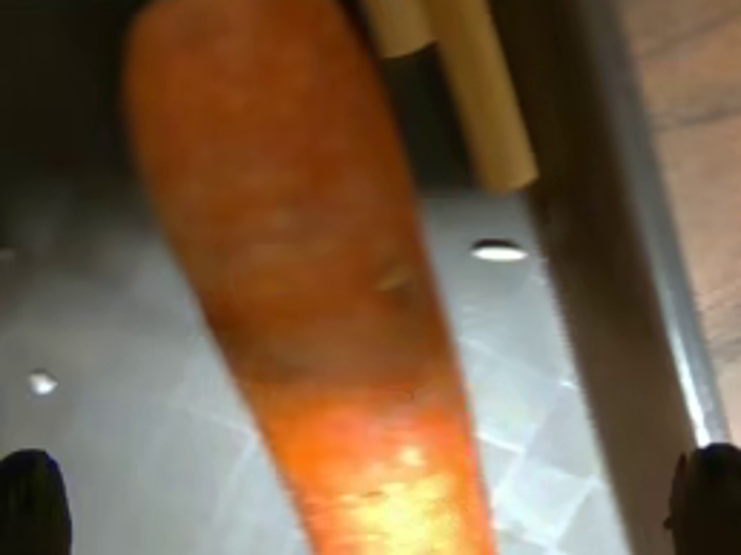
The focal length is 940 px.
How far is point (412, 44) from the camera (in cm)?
11.3
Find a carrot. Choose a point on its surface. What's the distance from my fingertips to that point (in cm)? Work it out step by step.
Where the fingertips would meet: pixel (365, 496), depth ≈ 9.5 cm
Carrot: pixel (274, 173), depth ≈ 9.6 cm
Ahead = object depth − fingertip depth = 9.6 − 9.5 = 0.1 cm
Right of the fingertips ≈ -0.9 cm
Down from the fingertips ≈ -3.3 cm
Total distance = √(ahead² + right² + down²) = √(0.1² + (-0.9)² + (-3.3)²) = 3.4 cm
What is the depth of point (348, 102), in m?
0.099
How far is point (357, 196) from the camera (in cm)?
9.8
